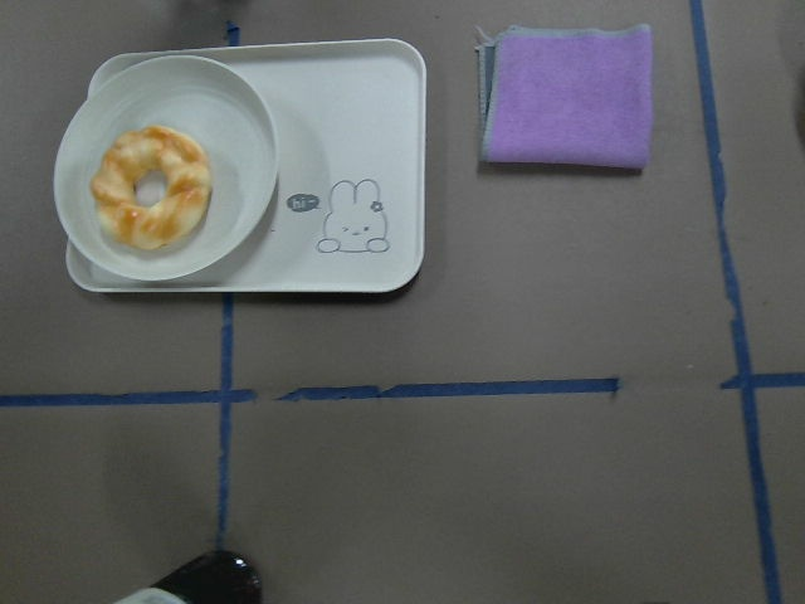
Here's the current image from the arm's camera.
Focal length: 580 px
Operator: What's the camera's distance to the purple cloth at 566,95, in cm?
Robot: around 46.3 cm
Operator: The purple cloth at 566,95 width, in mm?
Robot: around 134 mm
